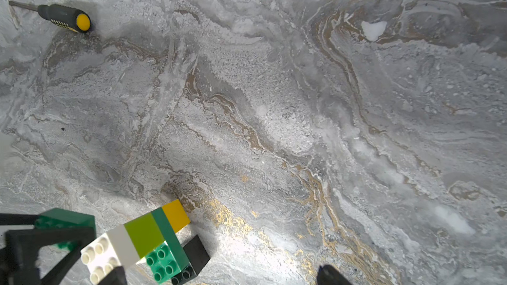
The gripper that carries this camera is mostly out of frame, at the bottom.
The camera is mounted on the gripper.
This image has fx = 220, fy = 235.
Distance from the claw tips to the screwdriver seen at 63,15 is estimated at 0.366 metres.
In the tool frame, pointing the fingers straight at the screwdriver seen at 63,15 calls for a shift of 0.218 metres left and 0.111 metres up.
